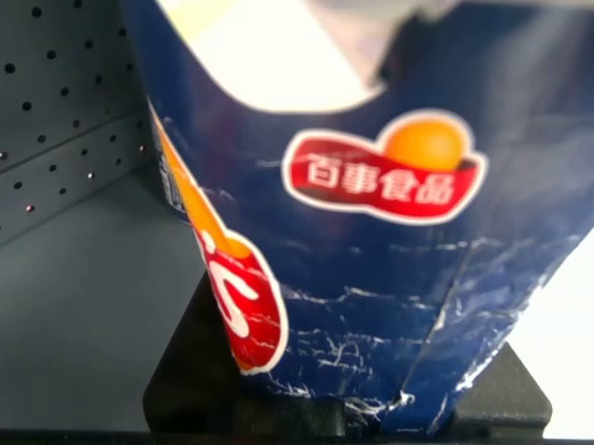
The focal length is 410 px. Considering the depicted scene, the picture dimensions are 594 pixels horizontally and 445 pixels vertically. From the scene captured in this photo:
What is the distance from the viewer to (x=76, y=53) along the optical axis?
0.23 metres

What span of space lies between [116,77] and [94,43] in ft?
0.09

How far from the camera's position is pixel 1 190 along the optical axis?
0.775ft

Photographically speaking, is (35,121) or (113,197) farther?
(113,197)

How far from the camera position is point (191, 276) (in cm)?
26.5

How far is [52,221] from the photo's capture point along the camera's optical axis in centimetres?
27.0

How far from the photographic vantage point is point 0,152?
0.740 feet

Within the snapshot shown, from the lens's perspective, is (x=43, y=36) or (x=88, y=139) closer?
(x=43, y=36)

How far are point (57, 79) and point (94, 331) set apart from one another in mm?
147

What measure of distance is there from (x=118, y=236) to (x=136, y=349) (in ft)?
0.28

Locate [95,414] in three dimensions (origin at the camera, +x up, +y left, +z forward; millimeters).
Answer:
(-97, 101, 198)

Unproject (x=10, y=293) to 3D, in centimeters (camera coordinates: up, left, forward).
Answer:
(-4.1, 16.7, 22.9)

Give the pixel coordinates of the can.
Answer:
(390, 223)

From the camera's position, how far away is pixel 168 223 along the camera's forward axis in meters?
0.29

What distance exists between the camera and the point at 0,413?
7.45 inches

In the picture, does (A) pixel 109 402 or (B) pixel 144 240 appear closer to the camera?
(A) pixel 109 402

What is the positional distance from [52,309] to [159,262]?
6.7 cm

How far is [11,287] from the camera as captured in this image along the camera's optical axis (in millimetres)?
232
